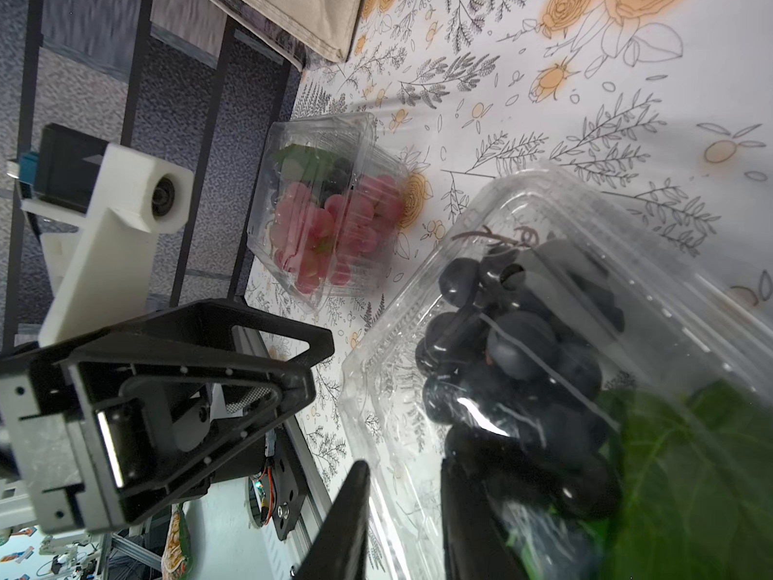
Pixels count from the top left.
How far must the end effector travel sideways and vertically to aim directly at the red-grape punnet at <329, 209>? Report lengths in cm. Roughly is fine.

left by 5 centimetres / up by 3 centimetres

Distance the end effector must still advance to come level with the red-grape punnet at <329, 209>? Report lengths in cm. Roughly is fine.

16 centimetres

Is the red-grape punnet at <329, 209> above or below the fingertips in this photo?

above

